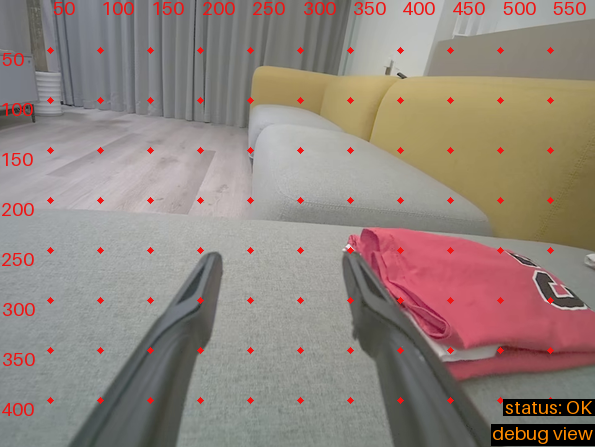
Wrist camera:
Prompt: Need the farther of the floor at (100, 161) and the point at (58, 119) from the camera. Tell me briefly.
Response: The point at (58, 119) is the farther one.

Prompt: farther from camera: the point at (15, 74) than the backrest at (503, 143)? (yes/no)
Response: Yes

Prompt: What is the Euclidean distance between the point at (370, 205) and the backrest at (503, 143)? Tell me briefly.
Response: Best guess: 17.1 inches.

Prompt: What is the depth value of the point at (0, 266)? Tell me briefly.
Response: 9.7 inches or so.

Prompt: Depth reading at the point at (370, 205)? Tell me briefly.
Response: About 26.5 inches.

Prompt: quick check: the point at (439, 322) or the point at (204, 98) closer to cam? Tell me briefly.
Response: The nearer one is the point at (439, 322).

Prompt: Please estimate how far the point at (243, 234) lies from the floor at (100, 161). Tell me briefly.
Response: 66.5 inches

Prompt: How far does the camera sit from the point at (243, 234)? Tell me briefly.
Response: It's 14.5 inches away.

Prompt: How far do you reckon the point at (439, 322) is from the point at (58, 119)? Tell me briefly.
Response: Best guess: 129.1 inches.

